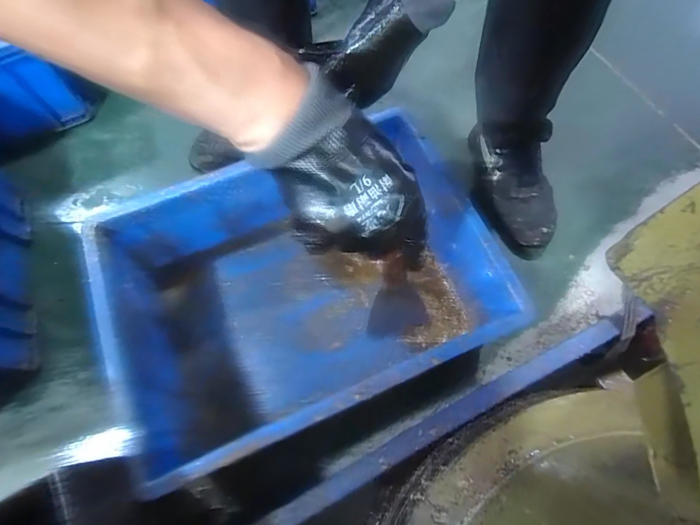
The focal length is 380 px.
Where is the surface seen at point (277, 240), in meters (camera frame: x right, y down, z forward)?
(-0.125, -0.038, 0.665)

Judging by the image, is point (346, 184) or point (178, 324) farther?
point (178, 324)

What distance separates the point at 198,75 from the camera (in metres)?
0.204

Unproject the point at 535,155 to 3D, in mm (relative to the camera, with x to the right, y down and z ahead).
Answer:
(301, -174, 623)

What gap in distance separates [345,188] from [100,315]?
369 mm

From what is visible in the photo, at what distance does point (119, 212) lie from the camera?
1.672 ft

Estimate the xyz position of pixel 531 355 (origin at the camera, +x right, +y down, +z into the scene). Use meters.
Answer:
(0.282, 0.144, 0.593)

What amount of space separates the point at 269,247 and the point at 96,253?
25.6 cm

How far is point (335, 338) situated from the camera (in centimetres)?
60.6

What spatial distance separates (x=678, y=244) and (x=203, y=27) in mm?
247

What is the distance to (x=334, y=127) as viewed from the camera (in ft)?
0.791

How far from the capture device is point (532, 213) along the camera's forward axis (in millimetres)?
639

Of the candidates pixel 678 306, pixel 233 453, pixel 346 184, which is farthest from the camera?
pixel 233 453

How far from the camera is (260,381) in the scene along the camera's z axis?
1.876 ft

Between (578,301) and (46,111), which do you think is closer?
(578,301)

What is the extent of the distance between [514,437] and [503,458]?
24mm

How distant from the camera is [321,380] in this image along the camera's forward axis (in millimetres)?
576

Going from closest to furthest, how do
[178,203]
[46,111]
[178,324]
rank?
[178,203], [178,324], [46,111]

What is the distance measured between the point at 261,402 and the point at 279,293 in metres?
0.173

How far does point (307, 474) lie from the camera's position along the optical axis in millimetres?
545

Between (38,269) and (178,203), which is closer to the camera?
(178,203)

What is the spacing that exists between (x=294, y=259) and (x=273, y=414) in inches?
9.76

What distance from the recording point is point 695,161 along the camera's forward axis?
0.720 meters
